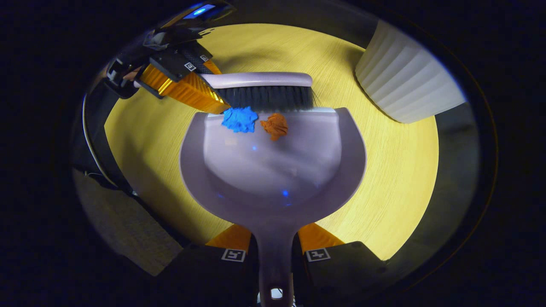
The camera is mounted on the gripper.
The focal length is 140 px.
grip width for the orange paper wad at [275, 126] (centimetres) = 3.0
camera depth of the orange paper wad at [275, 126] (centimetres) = 16.8
